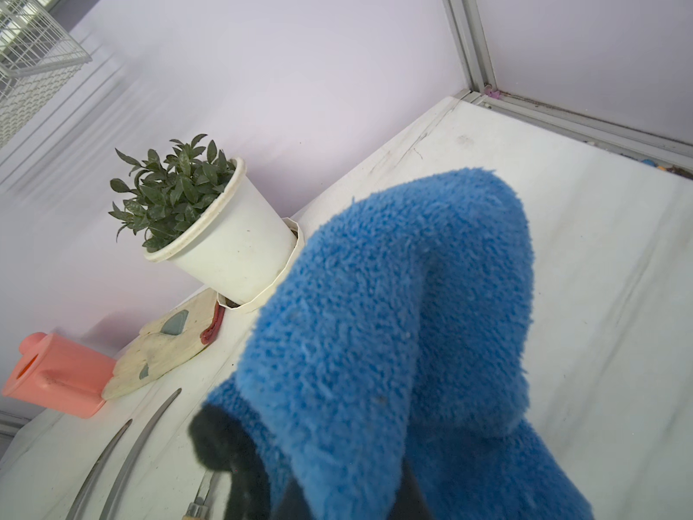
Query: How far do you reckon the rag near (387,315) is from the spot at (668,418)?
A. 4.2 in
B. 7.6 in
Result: B. 7.6 in
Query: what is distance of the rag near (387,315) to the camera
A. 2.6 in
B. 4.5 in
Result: A. 2.6 in
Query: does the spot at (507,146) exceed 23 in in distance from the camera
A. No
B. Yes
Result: A. No
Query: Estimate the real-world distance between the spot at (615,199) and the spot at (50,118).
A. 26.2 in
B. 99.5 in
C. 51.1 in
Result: A. 26.2 in
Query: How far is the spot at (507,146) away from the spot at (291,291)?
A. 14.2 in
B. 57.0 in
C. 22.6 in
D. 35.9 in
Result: A. 14.2 in
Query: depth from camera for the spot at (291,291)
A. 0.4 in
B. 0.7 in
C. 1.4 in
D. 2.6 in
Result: D. 2.6 in
